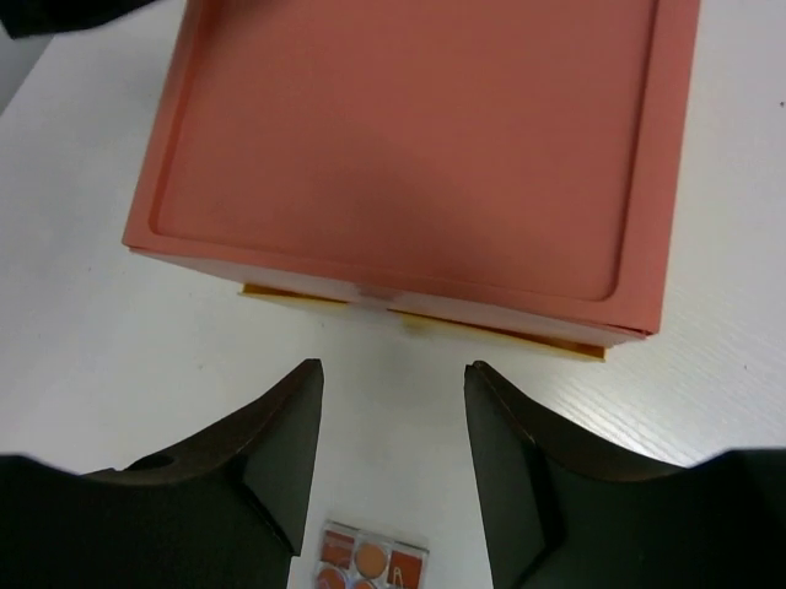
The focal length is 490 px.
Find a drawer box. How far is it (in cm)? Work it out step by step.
Location: (405, 135)
Opposite edges: (158, 112), (677, 176)
Size in pixels = √((677 - 158)² + (176 - 112)²) = 523 px
Actual size ≈ 18.5 cm
Depth = focal length × actual size / size in pixels = 490 × 18.5 / 523 = 17.3 cm
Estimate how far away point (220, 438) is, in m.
0.087
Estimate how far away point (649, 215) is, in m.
0.140
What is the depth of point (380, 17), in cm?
17.3
